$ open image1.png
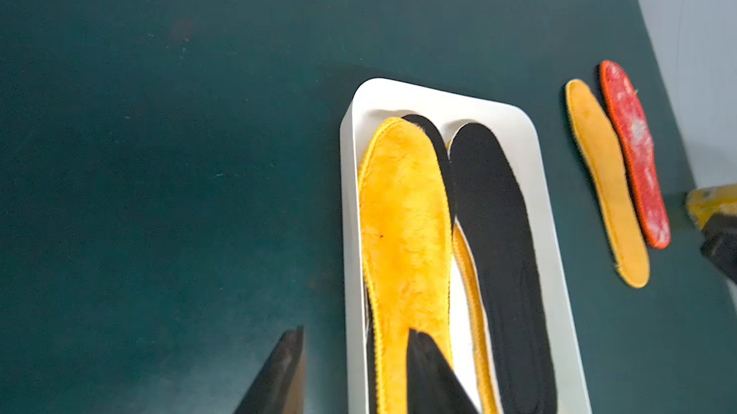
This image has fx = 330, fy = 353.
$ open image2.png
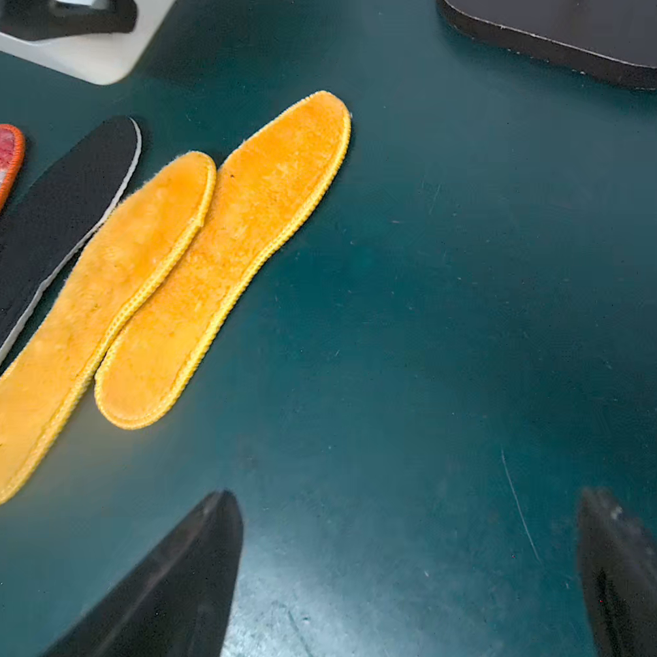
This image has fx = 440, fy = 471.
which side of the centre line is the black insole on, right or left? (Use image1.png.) right
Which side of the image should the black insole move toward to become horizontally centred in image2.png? right
